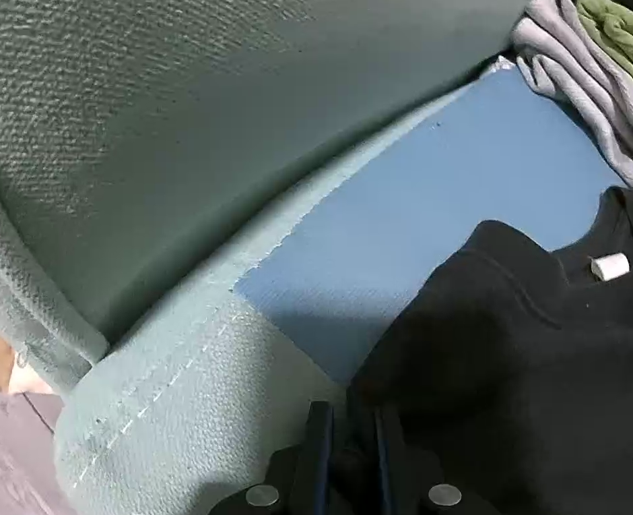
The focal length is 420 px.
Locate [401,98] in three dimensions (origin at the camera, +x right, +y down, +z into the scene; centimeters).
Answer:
(5.2, -10.2, 24.8)

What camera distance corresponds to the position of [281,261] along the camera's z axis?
0.176m

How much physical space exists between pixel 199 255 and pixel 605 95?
0.359 m

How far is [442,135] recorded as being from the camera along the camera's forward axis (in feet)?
0.861

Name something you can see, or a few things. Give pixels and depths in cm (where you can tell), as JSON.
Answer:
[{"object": "blue sheet", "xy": [424, 197], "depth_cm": 22.1}, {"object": "black shirt", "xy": [579, 385], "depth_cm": 13.6}, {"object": "pale green sofa", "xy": [169, 48]}, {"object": "small white label", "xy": [610, 267]}]

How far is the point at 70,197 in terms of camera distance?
10.4cm

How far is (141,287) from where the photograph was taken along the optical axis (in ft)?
0.508

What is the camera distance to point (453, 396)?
0.432ft

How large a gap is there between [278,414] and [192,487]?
3.9 cm

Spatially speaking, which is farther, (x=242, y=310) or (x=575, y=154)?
(x=575, y=154)

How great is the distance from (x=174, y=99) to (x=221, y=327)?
83mm

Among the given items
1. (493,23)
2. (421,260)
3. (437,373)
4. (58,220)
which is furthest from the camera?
(493,23)

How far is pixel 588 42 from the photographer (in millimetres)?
291

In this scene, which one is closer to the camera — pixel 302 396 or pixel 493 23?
pixel 302 396

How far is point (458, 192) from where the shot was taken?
0.760 ft

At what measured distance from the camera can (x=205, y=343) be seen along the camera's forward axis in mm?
147

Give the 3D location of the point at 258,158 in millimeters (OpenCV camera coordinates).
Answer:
(-24, -42, 171)

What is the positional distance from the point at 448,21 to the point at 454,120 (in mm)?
77
